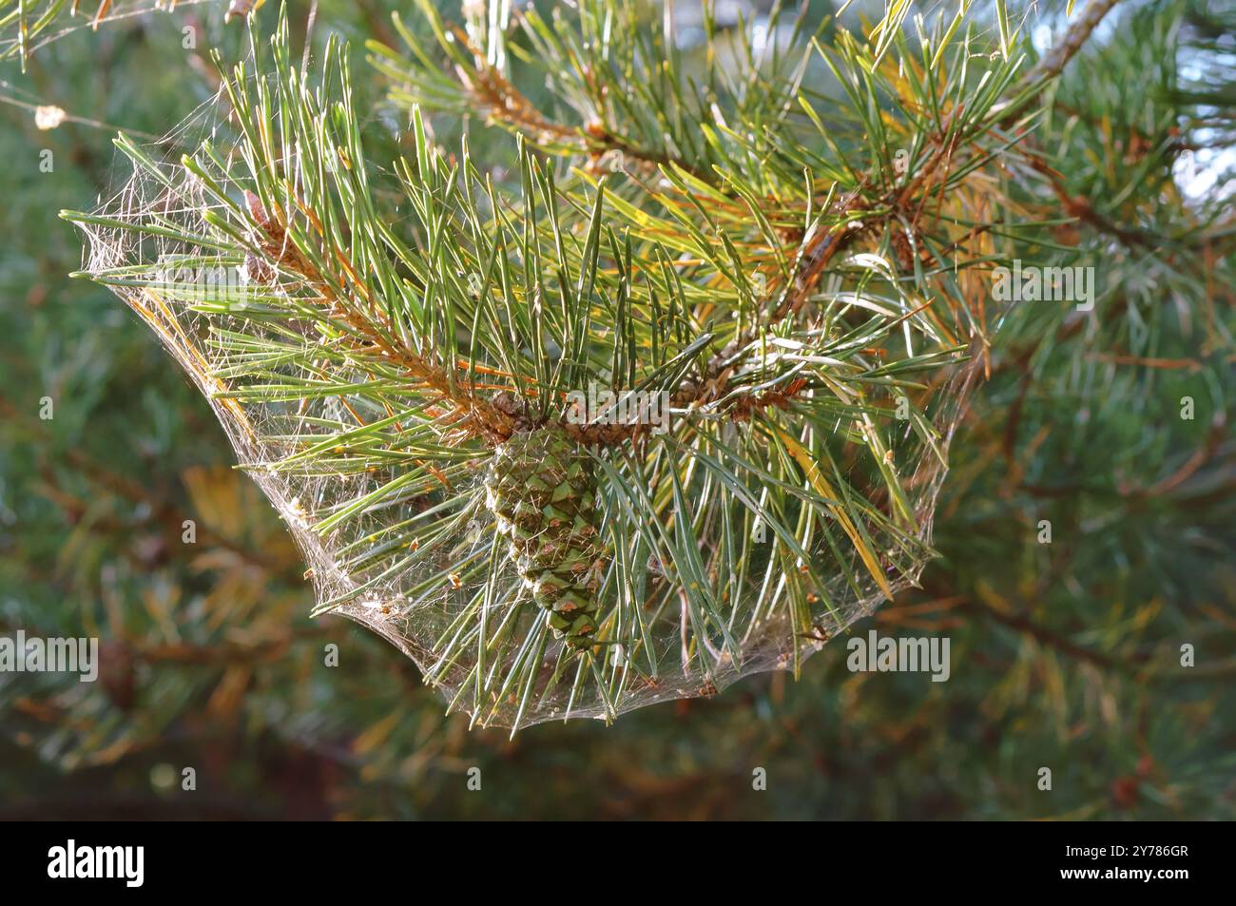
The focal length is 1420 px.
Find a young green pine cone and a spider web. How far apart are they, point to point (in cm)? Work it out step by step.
Young green pine cone: at (551, 524), depth ~ 27.0 cm
Spider web: at (433, 534), depth ~ 29.0 cm
Offset in the image plane ~ 2.5 cm
Depth offset = 29.0 - 27.0 = 2.0 cm
Straight-line distance = sqrt(offset in the image plane**2 + depth offset**2) = sqrt(2.5**2 + 2.0**2) = 3.2 cm
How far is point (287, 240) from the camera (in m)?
0.259
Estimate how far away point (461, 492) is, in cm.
28.9
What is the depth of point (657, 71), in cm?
39.7
